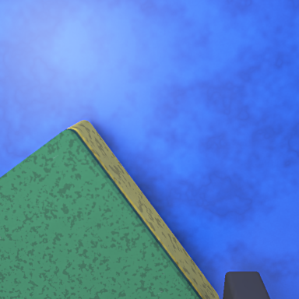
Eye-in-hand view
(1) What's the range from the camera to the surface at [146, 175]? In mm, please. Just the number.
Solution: 163
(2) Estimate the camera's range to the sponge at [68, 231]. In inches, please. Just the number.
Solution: 5.1
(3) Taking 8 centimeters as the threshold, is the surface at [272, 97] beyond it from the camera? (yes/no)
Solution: Yes
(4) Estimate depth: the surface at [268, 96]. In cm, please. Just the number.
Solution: 15.7
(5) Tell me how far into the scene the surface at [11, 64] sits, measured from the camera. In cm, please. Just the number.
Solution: 15.3
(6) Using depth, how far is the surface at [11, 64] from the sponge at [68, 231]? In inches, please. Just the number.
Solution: 3.1
